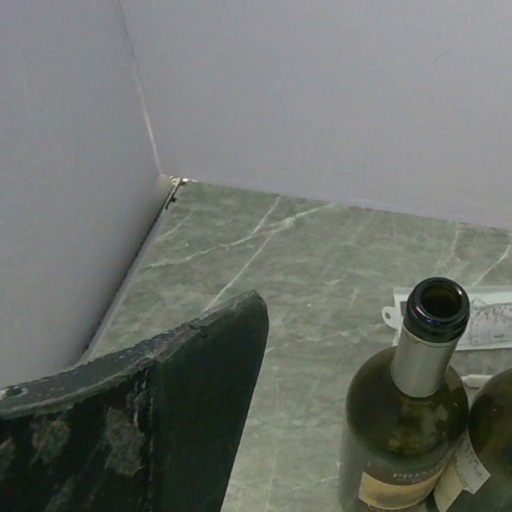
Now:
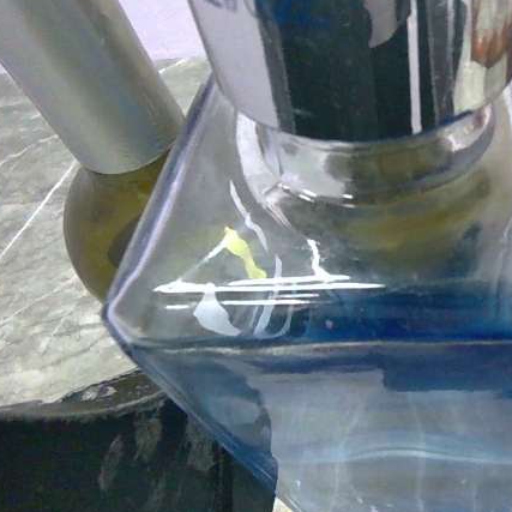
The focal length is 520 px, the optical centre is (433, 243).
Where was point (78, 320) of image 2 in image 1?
hidden
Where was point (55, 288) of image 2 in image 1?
hidden
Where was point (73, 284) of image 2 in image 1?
hidden
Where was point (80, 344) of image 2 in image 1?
hidden
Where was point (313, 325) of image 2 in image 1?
moved
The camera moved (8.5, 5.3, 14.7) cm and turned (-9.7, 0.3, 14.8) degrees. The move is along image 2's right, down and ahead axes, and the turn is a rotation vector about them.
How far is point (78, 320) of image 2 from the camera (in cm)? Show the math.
Same point in image 1: hidden, so can't triangulate
Estimated depth ≈ 34.8 cm
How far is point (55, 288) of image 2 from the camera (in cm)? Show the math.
Same point in image 1: hidden, so can't triangulate
Estimated depth ≈ 36.1 cm
